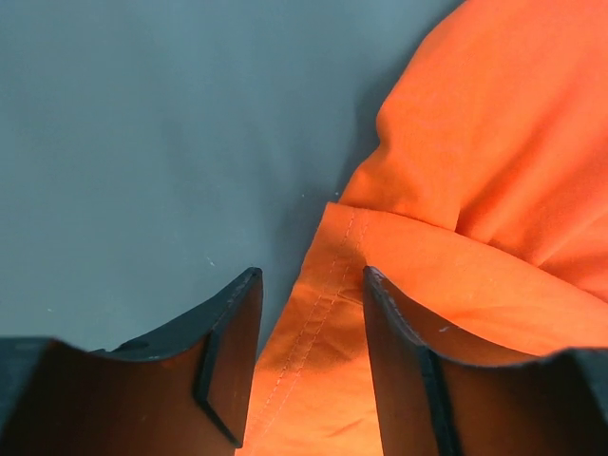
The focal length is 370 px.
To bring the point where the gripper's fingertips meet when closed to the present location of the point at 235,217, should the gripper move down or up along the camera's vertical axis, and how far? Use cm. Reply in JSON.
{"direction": "up", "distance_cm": 2.4}

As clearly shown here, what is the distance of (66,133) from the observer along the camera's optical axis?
0.149 meters

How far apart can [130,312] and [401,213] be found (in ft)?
0.433

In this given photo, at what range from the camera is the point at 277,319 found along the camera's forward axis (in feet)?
0.575

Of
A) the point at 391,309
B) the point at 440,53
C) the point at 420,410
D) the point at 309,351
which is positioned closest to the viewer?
the point at 420,410

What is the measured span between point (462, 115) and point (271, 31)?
0.258 ft

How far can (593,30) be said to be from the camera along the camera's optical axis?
5.37 inches

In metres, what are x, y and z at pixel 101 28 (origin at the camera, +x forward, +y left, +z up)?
(0.138, 0.078, 0.075)

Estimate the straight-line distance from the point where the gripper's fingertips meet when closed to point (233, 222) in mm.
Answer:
42

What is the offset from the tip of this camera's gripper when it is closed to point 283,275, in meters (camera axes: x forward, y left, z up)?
(0.019, 0.012, -0.002)

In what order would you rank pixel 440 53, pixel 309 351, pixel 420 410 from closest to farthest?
pixel 420 410, pixel 440 53, pixel 309 351

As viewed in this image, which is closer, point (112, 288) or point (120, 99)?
point (120, 99)

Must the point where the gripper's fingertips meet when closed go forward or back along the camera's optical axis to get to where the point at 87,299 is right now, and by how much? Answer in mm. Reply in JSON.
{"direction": "forward", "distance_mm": 23}

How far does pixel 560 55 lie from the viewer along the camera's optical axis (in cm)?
14.0

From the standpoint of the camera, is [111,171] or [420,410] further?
[111,171]

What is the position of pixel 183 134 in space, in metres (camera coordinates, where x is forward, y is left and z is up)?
(0.150, 0.051, 0.038)

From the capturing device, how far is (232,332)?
96 millimetres

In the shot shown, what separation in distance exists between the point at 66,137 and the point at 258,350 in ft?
0.404

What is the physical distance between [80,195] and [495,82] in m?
0.175

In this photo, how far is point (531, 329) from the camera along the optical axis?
0.530 feet

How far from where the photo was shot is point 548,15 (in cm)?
13.6

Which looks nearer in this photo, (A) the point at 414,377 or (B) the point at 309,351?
(A) the point at 414,377

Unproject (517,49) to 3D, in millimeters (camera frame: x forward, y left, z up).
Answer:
(139, -79, 68)

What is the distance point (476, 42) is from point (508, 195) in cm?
6.0

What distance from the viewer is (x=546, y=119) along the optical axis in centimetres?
14.5

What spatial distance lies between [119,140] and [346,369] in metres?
0.134

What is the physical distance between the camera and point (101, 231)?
16.2 centimetres
